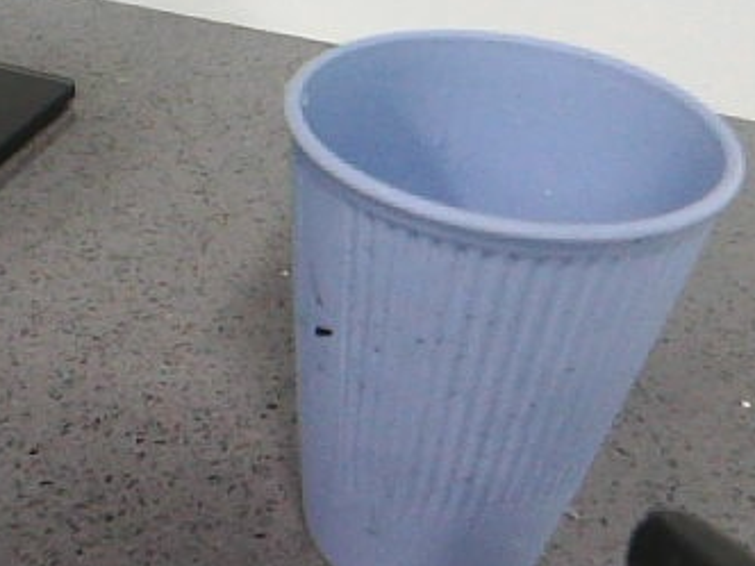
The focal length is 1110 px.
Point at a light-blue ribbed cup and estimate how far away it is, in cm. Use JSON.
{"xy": [510, 196], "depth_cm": 24.6}
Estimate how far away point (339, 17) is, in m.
0.505
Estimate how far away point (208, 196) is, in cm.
39.3
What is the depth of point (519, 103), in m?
0.238
